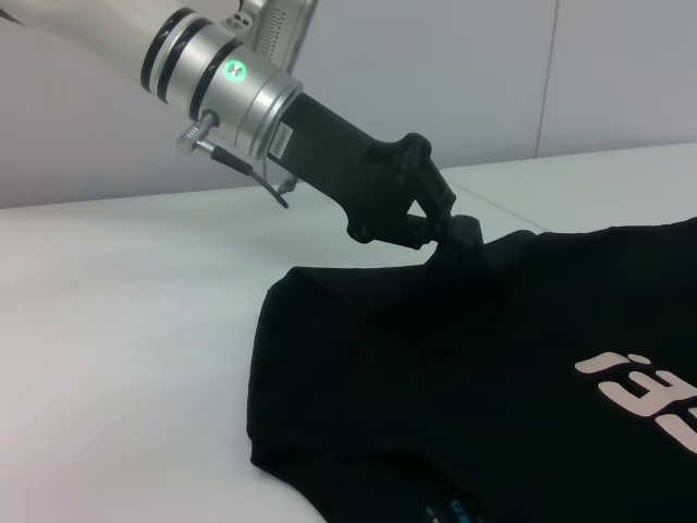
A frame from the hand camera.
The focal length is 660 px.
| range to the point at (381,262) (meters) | 0.55 |
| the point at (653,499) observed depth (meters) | 0.30 |
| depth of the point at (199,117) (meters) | 0.42 |
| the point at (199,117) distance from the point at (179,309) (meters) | 0.14 |
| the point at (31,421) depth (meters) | 0.35 |
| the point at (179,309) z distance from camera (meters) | 0.47 |
